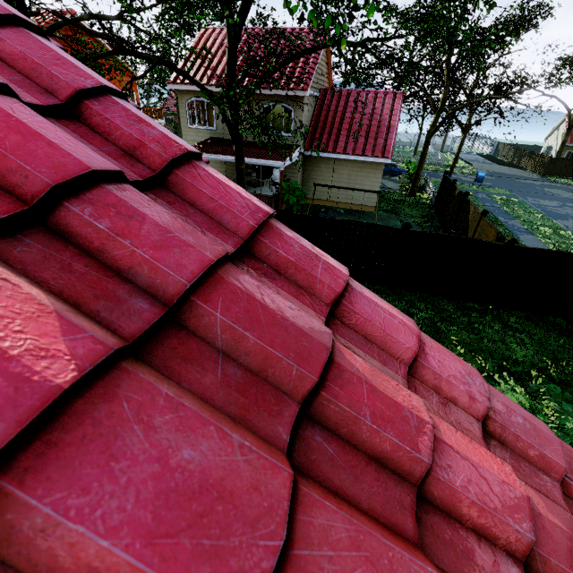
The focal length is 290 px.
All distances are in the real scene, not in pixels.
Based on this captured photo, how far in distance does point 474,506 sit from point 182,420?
1058 millimetres

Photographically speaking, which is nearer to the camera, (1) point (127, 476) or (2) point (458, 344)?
(1) point (127, 476)

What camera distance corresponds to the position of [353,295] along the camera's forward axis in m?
1.45

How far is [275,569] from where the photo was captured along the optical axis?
561 mm

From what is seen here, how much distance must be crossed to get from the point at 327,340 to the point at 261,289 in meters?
0.31

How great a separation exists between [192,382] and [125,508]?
12.5 inches

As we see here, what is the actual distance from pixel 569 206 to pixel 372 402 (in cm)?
3306

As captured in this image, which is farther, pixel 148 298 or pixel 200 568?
pixel 148 298

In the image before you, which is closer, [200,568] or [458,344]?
[200,568]

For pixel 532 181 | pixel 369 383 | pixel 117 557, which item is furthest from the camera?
pixel 532 181

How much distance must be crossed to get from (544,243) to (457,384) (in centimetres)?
1989

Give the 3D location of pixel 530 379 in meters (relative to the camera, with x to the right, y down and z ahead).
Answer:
(6.19, 2.35, 7.27)

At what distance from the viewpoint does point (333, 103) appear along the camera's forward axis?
18141 millimetres

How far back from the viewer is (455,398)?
1.44 metres

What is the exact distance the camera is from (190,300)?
35.7 inches

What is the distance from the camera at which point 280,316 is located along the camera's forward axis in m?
1.00

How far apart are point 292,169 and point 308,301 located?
1808 cm

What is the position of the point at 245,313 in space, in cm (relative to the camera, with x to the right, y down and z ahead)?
(-14, 9, 95)

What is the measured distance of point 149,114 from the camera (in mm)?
26141

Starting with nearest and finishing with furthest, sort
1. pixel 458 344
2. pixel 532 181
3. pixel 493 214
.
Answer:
pixel 458 344 < pixel 493 214 < pixel 532 181

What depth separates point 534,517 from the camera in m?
1.10

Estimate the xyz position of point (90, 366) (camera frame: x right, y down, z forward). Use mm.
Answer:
(-396, 162, 581)

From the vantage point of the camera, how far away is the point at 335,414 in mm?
947
